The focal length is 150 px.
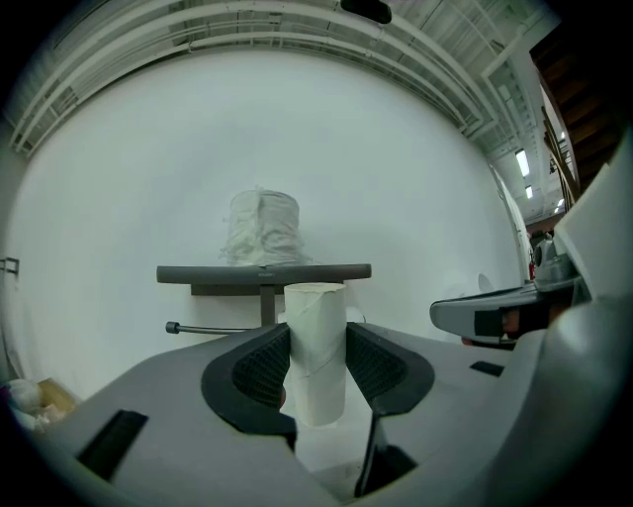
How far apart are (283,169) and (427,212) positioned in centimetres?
44.0

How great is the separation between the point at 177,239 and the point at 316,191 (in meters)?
0.300

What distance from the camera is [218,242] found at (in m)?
0.247

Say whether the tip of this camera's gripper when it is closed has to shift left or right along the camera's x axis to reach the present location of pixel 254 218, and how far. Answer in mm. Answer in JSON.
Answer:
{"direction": "left", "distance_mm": 81}

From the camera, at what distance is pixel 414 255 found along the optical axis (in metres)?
0.356

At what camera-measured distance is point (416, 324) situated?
0.328m

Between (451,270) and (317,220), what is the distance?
0.475 meters

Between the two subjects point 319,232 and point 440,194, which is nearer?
point 319,232

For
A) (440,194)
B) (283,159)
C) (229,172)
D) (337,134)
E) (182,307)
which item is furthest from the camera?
(440,194)

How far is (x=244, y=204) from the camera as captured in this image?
174 mm

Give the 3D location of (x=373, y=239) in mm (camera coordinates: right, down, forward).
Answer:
(131, -31, 329)

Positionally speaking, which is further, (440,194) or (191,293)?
(440,194)

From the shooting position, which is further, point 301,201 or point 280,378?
point 301,201

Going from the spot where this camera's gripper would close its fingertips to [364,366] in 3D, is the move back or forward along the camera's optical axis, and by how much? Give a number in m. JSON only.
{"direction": "back", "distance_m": 0.040}

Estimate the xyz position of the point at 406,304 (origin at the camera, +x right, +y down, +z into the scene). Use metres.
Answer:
(0.226, 0.129, 0.328)

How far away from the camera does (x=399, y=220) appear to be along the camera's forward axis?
359 millimetres

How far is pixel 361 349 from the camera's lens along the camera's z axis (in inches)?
2.89

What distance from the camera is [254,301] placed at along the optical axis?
0.813 ft

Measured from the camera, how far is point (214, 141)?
268 millimetres

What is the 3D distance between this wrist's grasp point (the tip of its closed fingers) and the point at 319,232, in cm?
21.2

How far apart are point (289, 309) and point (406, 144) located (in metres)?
0.688

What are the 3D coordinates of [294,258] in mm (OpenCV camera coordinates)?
(-29, 8, 196)

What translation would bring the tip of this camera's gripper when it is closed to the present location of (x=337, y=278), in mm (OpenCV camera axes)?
(20, -20, 80)

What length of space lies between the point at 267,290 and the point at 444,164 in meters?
0.889

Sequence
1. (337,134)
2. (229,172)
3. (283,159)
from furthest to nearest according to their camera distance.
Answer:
(337,134)
(283,159)
(229,172)

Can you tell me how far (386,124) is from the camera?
0.447 meters

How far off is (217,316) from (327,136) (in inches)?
19.40
